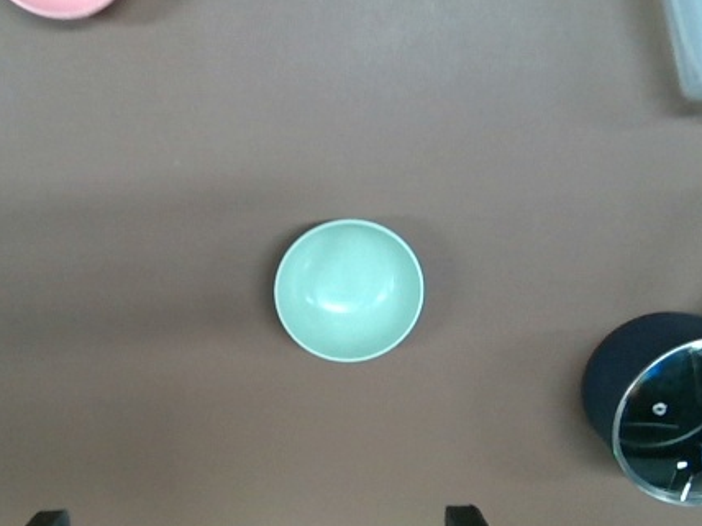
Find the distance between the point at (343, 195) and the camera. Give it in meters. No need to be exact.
0.60 m
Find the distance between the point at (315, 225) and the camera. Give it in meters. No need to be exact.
0.61 m
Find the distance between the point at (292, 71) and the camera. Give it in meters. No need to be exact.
0.57 m
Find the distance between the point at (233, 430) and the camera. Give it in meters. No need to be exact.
0.66 m
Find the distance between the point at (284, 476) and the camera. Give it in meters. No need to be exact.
0.68 m
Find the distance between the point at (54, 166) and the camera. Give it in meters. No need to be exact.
0.58 m
